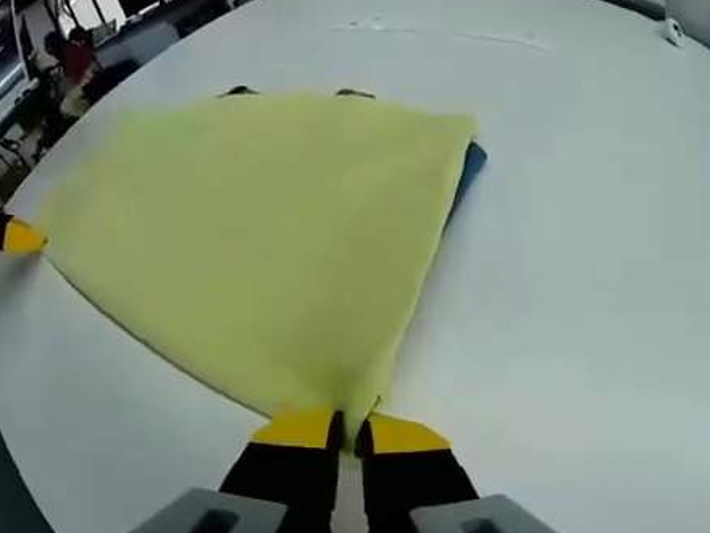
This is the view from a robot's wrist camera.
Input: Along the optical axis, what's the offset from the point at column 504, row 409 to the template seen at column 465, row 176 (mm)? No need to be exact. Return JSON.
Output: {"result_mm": 65}
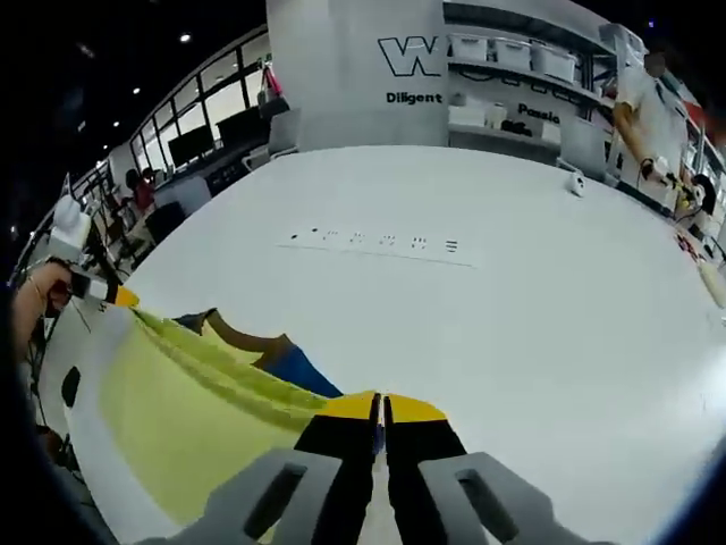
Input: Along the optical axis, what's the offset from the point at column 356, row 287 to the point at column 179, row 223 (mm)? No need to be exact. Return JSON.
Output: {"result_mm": 1448}
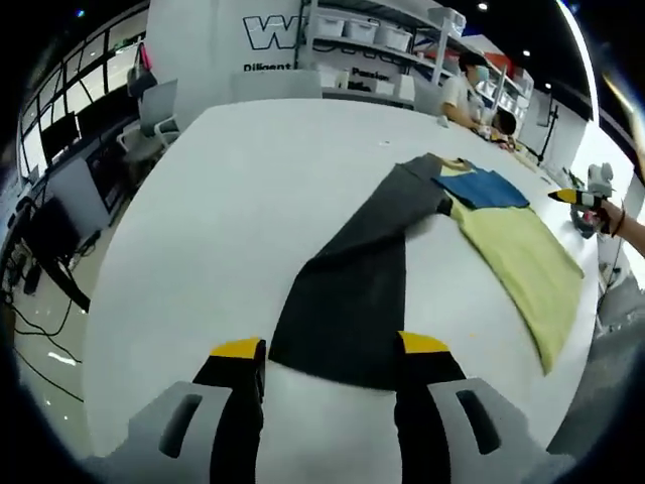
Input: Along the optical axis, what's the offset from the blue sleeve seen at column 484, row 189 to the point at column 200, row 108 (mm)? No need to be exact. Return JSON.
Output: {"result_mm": 1346}
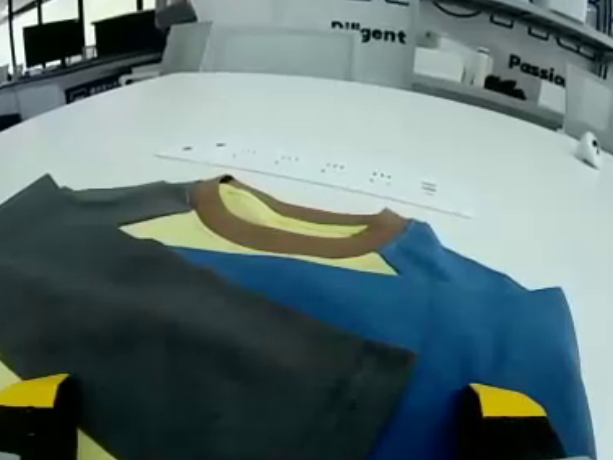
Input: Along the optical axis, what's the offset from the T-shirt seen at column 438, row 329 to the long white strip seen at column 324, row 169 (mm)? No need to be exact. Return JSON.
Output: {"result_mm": 155}
